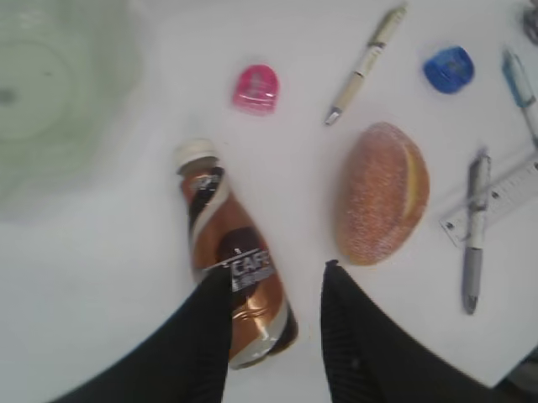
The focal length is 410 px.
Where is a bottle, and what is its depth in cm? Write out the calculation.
Location: (224, 238)
Edge pixels: (184, 144), (267, 354)
Size in pixels = √((267 − 184)² + (354 − 144)²) = 226 px
Real size ≈ 15.8 cm
Depth = focal length × real size ÷ size in pixels = 410 × 15.8 ÷ 226 = 28.7 cm
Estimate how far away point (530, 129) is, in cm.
38.2
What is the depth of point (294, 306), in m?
0.330
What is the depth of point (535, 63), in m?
0.396
